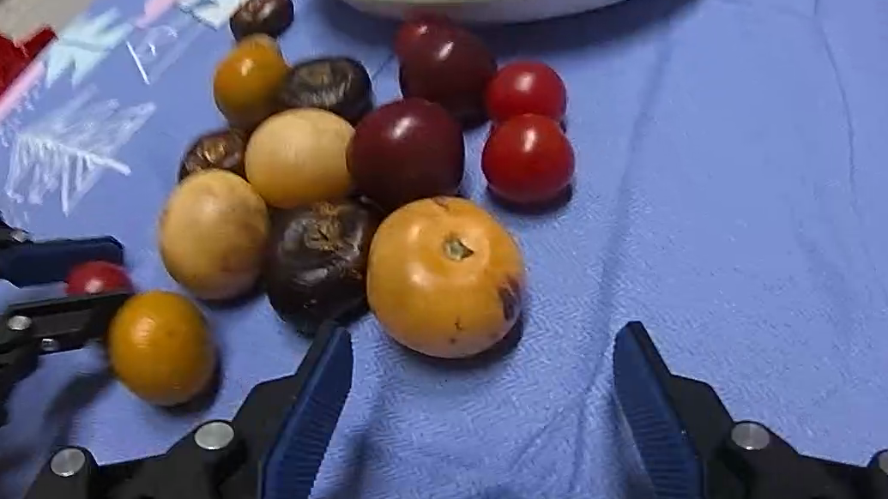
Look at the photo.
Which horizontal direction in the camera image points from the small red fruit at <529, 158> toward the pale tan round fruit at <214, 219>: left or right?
left
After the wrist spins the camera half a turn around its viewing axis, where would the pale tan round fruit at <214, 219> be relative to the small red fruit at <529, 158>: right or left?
right
